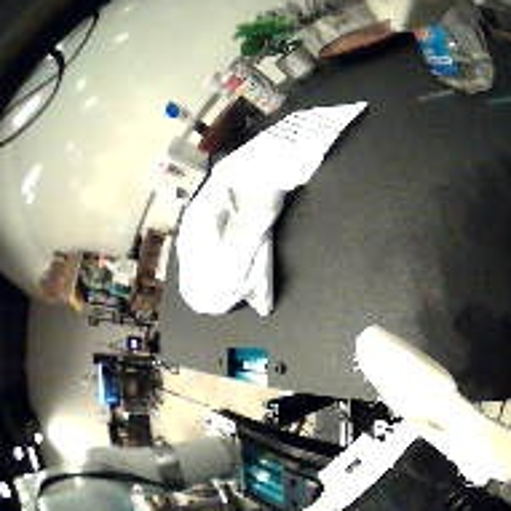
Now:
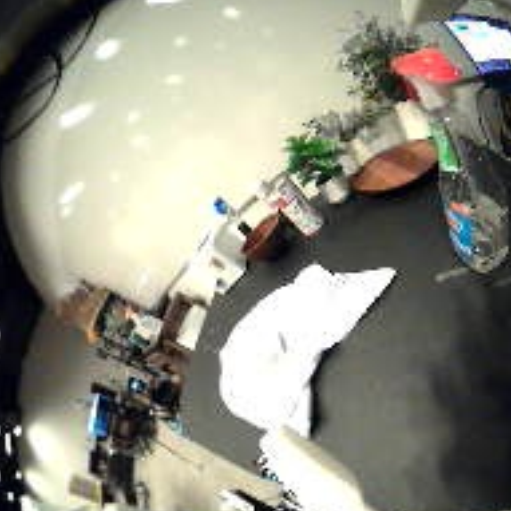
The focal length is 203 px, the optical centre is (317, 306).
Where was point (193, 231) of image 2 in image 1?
[152, 150]
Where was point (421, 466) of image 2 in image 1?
[434, 313]
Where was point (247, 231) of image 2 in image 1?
[205, 129]
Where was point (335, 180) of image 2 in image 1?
[296, 54]
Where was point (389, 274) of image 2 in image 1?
[359, 106]
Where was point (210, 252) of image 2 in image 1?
[166, 161]
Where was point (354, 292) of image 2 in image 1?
[317, 126]
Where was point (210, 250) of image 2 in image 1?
[165, 158]
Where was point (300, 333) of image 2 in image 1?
[255, 185]
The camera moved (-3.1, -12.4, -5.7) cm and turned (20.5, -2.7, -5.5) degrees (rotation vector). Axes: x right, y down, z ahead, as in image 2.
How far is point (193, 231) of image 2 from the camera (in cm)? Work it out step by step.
Match in image 1: (152, 150)
Lens distortion: too large to triangulate
Estimated depth ≈ 96.5 cm
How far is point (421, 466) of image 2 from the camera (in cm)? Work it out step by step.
Match in image 1: (434, 313)
Lens distortion: too large to triangulate
Estimated depth ≈ 17.5 cm
